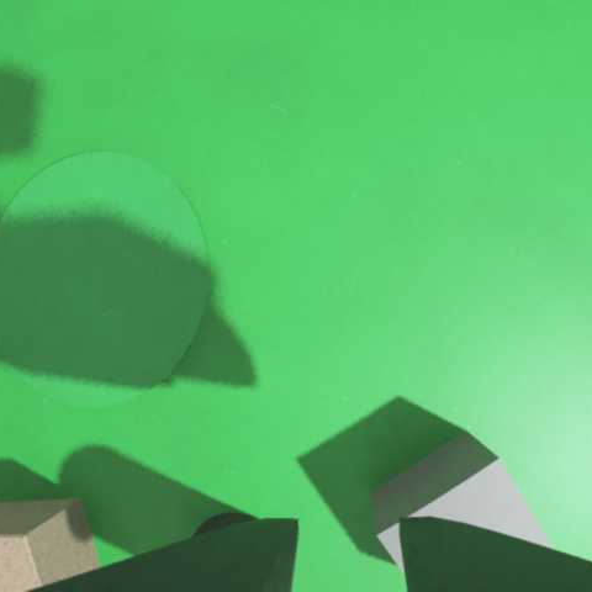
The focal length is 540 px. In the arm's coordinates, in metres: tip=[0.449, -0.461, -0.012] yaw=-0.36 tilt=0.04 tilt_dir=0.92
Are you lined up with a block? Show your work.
Block: at (455, 495)
Where the gripper would land: (346, 450)
Error right in the image ≈ 0.031 m
Error up in the image ≈ -0.005 m
Image right, in the arm's axes = (cos(yaw), sin(yaw)) = (cos(-0.36), sin(-0.36)) = (0.936, -0.352)
Image up, in the arm's axes = (-sin(yaw), cos(yaw)) = (0.352, 0.936)
Move = error right × image right + error up × image up = 0.031 × (0.936, -0.352) + (-0.005) × (0.352, 0.936) = (0.027, -0.016) m
Target = tip + move = (0.449, -0.461) + (0.027, -0.016) = (0.476, -0.477) m
Distance to move = √(0.027² + (-0.016)²) = 0.031 m
Lined up (within 0.02 m)? 0.031 ≥ 0.02, so no
